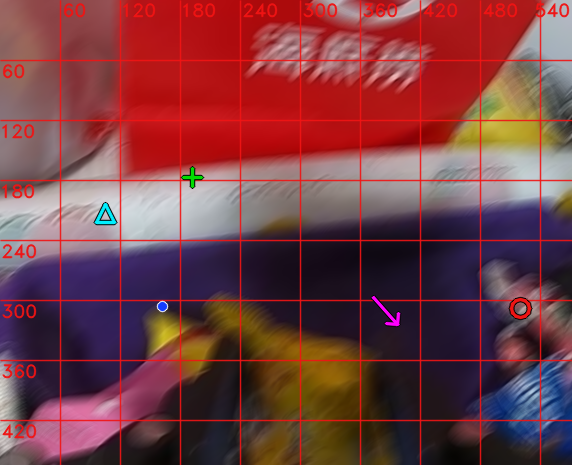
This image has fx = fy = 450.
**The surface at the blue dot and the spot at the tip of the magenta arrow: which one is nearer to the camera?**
The surface at the blue dot is closer.

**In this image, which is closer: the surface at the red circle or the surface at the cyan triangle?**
Pretty sure it's the surface at the cyan triangle.

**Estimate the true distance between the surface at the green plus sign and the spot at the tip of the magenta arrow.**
My estimate is 5.1 in.

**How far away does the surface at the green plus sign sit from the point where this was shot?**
That's 8.1 in.

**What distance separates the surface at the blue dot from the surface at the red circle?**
Close to 7.1 in.

